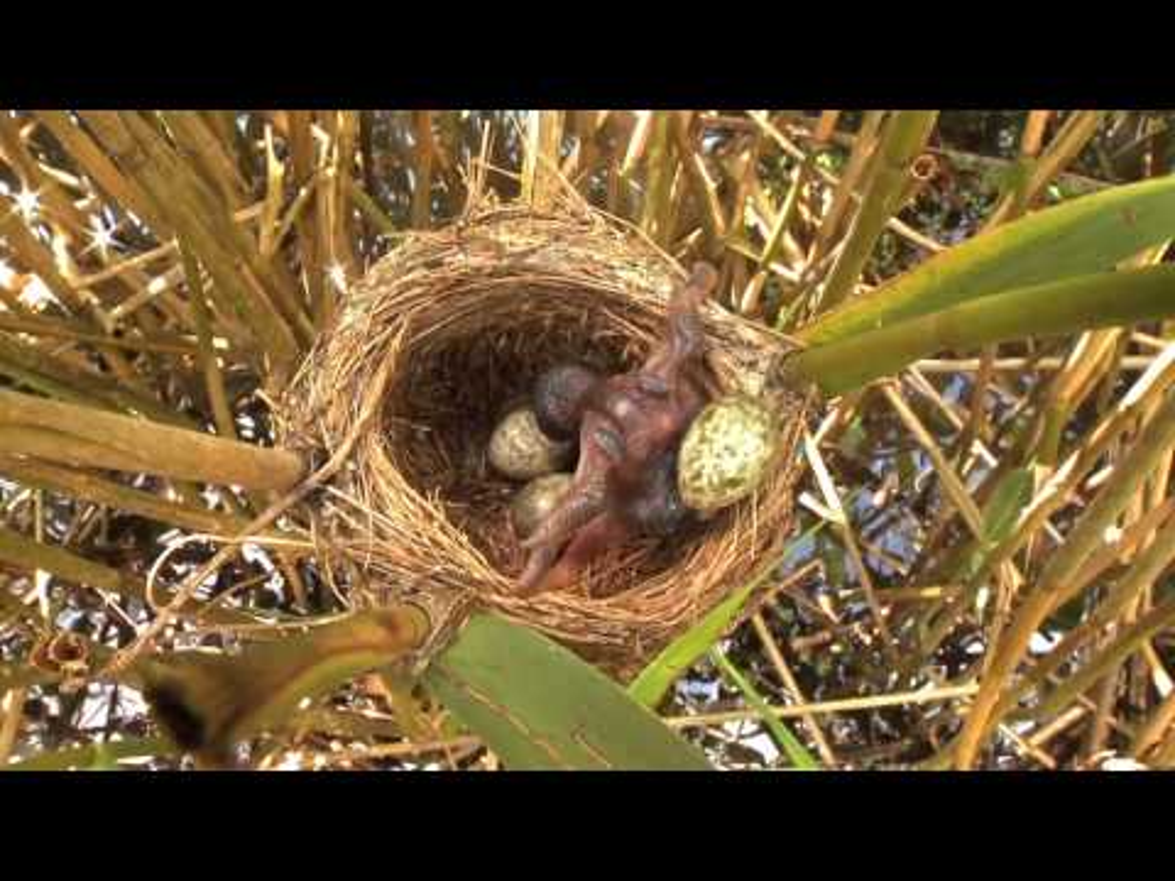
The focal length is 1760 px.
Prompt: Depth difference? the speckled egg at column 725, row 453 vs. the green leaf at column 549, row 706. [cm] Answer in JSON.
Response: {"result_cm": 6.0}

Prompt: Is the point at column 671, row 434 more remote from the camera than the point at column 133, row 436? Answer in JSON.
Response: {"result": true}

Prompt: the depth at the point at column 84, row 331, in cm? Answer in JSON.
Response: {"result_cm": 30.5}

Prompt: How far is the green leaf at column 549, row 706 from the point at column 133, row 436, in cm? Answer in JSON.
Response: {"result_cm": 6.0}

